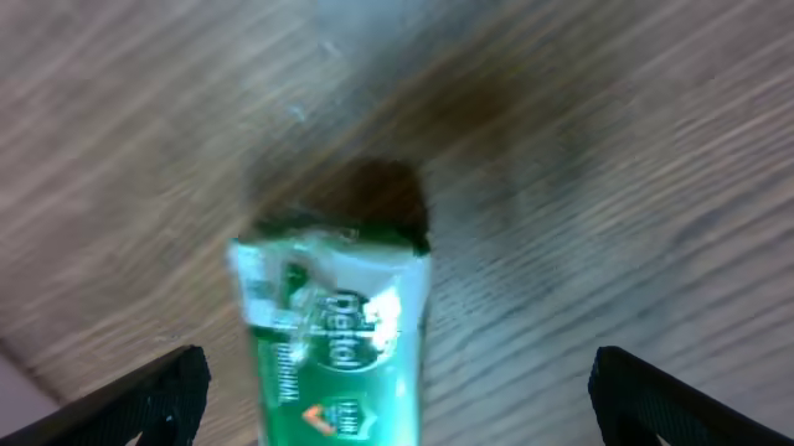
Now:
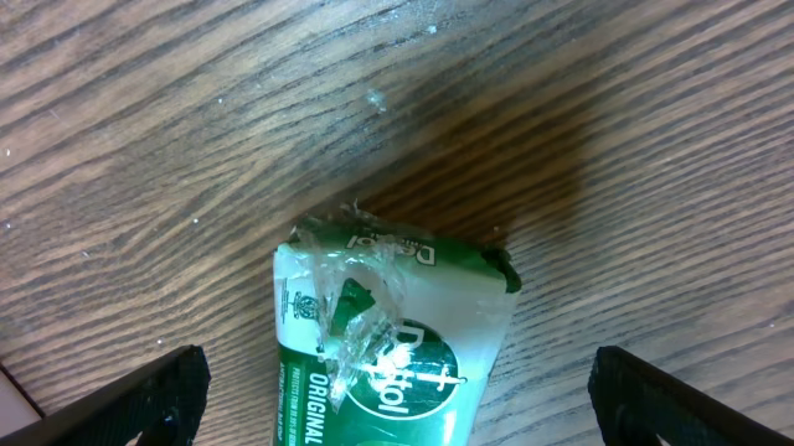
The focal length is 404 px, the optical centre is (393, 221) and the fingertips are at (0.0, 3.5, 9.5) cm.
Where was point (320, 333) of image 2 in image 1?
[273, 309]
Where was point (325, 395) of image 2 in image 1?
[292, 360]
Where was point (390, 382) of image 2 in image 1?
[338, 341]
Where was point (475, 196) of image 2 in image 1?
[394, 181]
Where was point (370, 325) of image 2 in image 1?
[310, 297]
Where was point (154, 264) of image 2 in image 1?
[142, 274]
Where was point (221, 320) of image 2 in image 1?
[207, 313]
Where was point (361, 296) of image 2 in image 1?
[299, 275]
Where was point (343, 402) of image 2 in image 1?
[306, 363]
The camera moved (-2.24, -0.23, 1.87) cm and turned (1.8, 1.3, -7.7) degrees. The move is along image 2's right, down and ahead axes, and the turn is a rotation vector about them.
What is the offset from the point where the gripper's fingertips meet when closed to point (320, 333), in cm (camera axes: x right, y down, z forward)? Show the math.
Same point in image 1: (273, 309)
Lens distortion: small
With the camera's turn undone = (273, 309) rotated by (-1.8, -1.3, 7.7) degrees = (250, 305)
Shift in x = 250 − 320 = -70 px
Pixels from centre = 250 − 393 = -143 px
Depth = (focal length × move right − pixels from centre × move ahead) ÷ shift = (404 × (-2.24) − (-143) × 1.87) ÷ (-70) = (-904.96 − (-267.41)) ÷ (-70) = -637.55 ÷ (-70) = 9.1 cm
Right of the camera = (x − centre x) × depth ÷ focal length = (320 − 393) × 9.1 ÷ 404 = -1.6 cm
Down from the camera = (y − centre y) × depth ÷ focal length = (333 − 221) × 9.1 ÷ 404 = 2.5 cm
From the fingertips = (right, down, depth) − fingertips = (-1.6, 2.5, 9.1) − (0.0, 3.5, 9.5) = (-1.6, -1.0, -0.4) cm
Between the fingers? yes
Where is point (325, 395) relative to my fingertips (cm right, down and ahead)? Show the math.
Same point in image 1: (292, 360)
Lens distortion: small
With the camera's turn undone = (292, 360) rotated by (-1.8, -1.3, 7.7) degrees = (262, 360)
Shift in x = 262 − 325 = -63 px
Pixels from centre = 262 − 393 = -131 px
Depth = (focal length × move right − pixels from centre × move ahead) ÷ shift = (404 × (-2.24) − (-131) × 1.87) ÷ (-63) = (-904.96 − (-244.97)) ÷ (-63) = -659.99 ÷ (-63) = 10.5 cm
Right of the camera = (x − centre x) × depth ÷ focal length = (325 − 393) × 10.5 ÷ 404 = -1.8 cm
Down from the camera = (y − centre y) × depth ÷ focal length = (395 − 221) × 10.5 ÷ 404 = 4.5 cm
From the fingertips = (right, down, depth) − fingertips = (-1.8, 4.5, 10.5) − (0.0, 3.5, 9.5) = (-1.8, 1.0, 1.0) cm
Between the fingers? maybe
